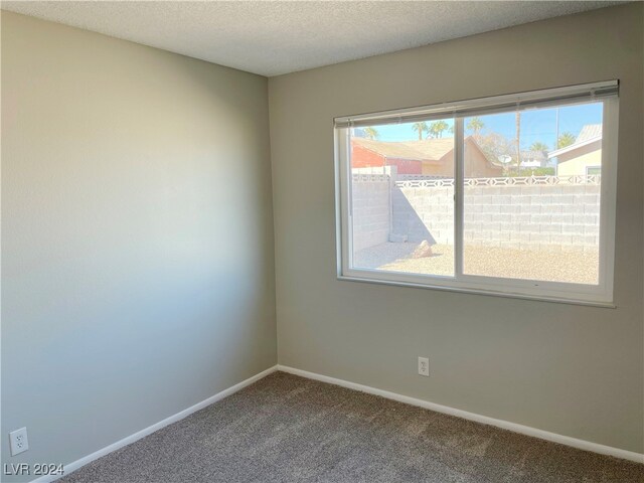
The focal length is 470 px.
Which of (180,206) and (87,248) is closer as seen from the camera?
(87,248)

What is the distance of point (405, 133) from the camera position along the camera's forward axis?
3.05 metres

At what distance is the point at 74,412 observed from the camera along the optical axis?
96.7 inches

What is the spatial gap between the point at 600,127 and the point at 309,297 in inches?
84.9

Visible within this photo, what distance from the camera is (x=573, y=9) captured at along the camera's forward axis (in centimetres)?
231

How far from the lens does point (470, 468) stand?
2395mm

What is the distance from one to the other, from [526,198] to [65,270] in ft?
8.26

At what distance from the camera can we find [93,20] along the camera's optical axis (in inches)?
90.4

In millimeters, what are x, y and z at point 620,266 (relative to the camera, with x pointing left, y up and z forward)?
(-1508, -125, 2367)

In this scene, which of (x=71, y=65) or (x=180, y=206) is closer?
(x=71, y=65)

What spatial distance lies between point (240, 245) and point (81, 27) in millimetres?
1630

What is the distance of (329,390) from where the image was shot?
336 centimetres

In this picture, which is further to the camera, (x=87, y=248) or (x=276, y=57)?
(x=276, y=57)

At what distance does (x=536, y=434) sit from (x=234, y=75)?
9.73ft

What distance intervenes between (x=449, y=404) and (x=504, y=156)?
157cm

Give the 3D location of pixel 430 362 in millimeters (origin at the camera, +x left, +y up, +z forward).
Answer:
(-700, -785, 3031)

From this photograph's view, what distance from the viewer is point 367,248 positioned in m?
3.33

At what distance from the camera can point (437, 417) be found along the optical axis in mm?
2939

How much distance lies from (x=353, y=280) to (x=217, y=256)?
960mm

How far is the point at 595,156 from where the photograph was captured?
245cm

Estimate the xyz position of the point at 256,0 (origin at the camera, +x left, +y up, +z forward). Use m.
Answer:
(0.29, 1.07, 2.07)
